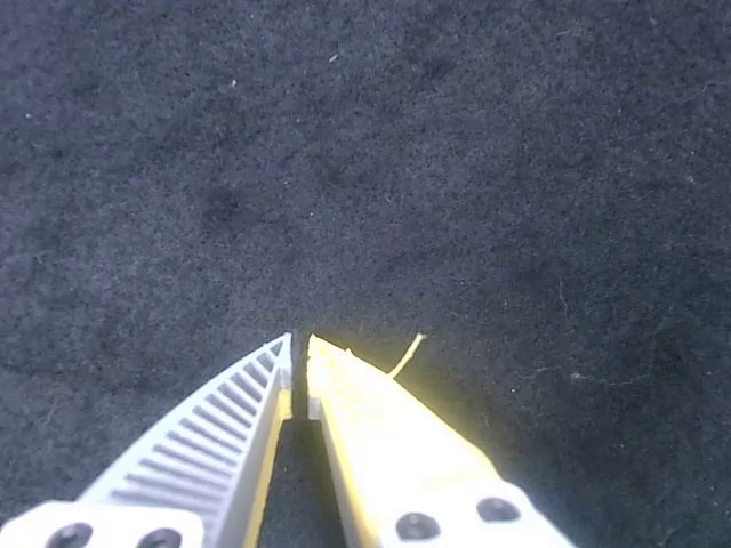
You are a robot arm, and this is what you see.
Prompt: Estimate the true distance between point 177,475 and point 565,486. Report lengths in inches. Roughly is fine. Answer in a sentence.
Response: The actual distance between point 177,475 and point 565,486 is close to 4 inches.

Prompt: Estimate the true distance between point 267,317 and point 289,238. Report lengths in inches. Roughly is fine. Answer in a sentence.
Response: The actual distance between point 267,317 and point 289,238 is close to 1 inch.

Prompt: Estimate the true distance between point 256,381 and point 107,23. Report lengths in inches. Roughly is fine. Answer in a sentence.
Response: The actual distance between point 256,381 and point 107,23 is close to 5 inches.

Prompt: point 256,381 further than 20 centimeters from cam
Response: No.

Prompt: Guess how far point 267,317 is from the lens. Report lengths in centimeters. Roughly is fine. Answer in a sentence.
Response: Point 267,317 sits 14 centimeters from the camera.

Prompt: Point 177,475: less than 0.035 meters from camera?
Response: No.

